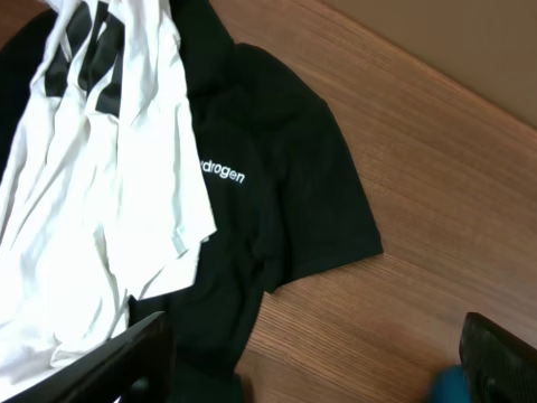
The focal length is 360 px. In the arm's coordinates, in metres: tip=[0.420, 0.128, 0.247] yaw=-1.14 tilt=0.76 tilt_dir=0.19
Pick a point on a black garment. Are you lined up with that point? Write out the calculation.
Black garment: at (289, 202)
Where the gripper would land, going straight down: (258, 311)
Offset right in the picture ~ 0.025 m
Offset up in the picture ~ 0.105 m
Picture right, in the arm's axes = (cos(yaw), sin(yaw)) = (cos(-1.14), sin(-1.14)) = (0.418, -0.909)
Picture up, in the arm's axes = (-sin(yaw), cos(yaw)) = (0.909, 0.418)
Move = offset right * picture right + offset up * picture up = 0.025 * (0.418, -0.909) + 0.105 * (0.909, 0.418) = (0.106, 0.021) m
Target = tip + move = (0.420, 0.128) + (0.106, 0.021) = (0.526, 0.149) m
Length of the move = sqrt(0.106**2 + 0.021**2) = 0.108 m
Lined up (within 0.02 m)? 0.108 >= 0.02, so no
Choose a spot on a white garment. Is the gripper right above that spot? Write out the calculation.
White garment: at (94, 224)
Where the gripper would land, going straight down: (258, 311)
Offset right in the picture ~ -0.141 m
Offset up in the picture ~ 0.069 m
Picture right, in the arm's axes = (cos(yaw), sin(yaw)) = (cos(-1.14), sin(-1.14)) = (0.418, -0.909)
Picture up, in the arm's axes = (-sin(yaw), cos(yaw)) = (0.909, 0.418)
Move = offset right * picture right + offset up * picture up = -0.141 * (0.418, -0.909) + 0.069 * (0.909, 0.418) = (0.004, 0.157) m
Target = tip + move = (0.420, 0.128) + (0.004, 0.157) = (0.424, 0.285) m
Length of the move = sqrt(0.004**2 + 0.157**2) = 0.157 m
Lined up (within 0.02 m)? 0.157 >= 0.02, so no
